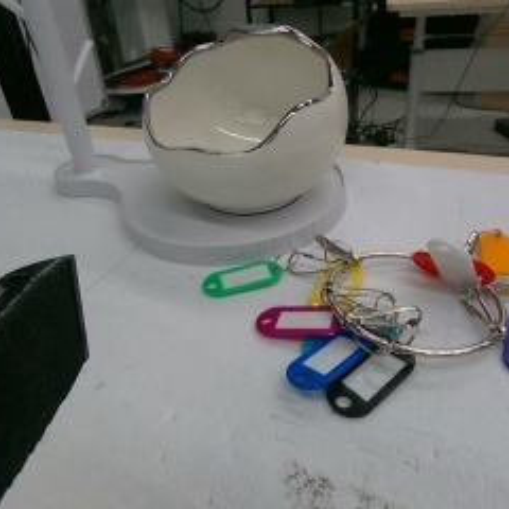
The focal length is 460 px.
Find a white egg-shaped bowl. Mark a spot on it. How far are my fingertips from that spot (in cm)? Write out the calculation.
Where the fingertips would meet: at (288, 280), depth ≈ 11.2 cm
White egg-shaped bowl: at (247, 107), depth ≈ 34.8 cm
Forward = object depth - fingertip depth = 34.8 - 11.2 = 23.6 cm
Right of the fingertips ≈ -1.3 cm
Down from the fingertips ≈ -11.7 cm
Straight-line distance = √(forward² + right² + down²) = √(23.6² + (-1.3)² + (-11.7)²) = 26.4 cm
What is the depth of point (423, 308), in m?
0.242
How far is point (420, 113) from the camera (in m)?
2.283
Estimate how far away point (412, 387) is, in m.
0.203
